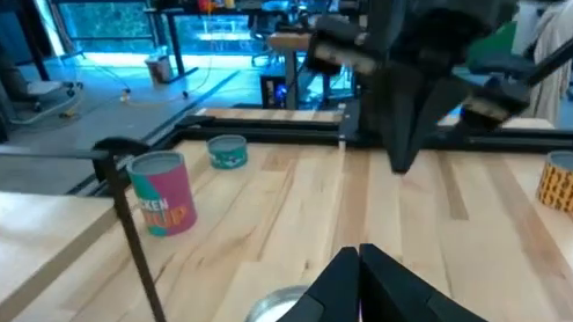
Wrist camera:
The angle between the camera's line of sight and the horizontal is 26 deg.
